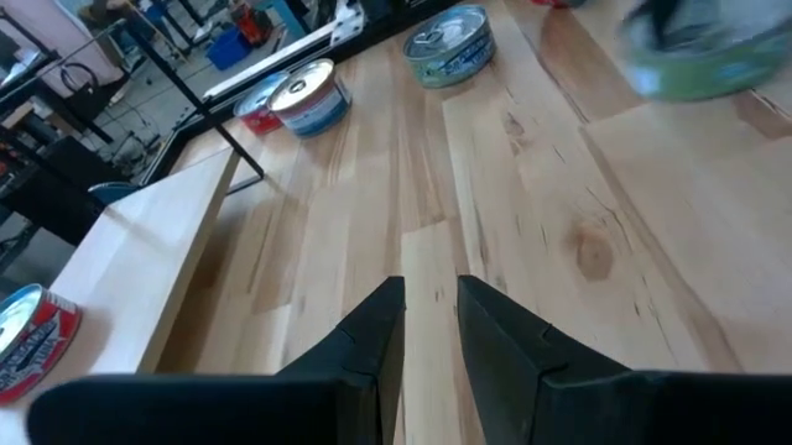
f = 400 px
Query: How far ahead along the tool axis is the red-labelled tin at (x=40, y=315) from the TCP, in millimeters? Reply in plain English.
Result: Projected onto the approach axis, the distance from the fingertips to the red-labelled tin at (x=40, y=315) comes to 155 mm.
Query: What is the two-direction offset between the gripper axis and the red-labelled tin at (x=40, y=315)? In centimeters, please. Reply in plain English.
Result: Aligning the claw with the red-labelled tin at (x=40, y=315) in the gripper's own frame takes 27.5 cm left and 10.7 cm down.
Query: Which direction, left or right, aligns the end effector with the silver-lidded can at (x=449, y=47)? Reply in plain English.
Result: From the hand's current position, the silver-lidded can at (x=449, y=47) is to the right.
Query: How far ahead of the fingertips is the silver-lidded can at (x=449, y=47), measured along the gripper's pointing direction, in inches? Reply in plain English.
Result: The along-axis distance from the fingertips to the silver-lidded can at (x=449, y=47) works out to 11.4 in.
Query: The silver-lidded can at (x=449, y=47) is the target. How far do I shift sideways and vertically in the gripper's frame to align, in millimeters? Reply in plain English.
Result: The in-plane displacement from the gripper axis to the silver-lidded can at (x=449, y=47) amounts to 34 mm right and 84 mm up.
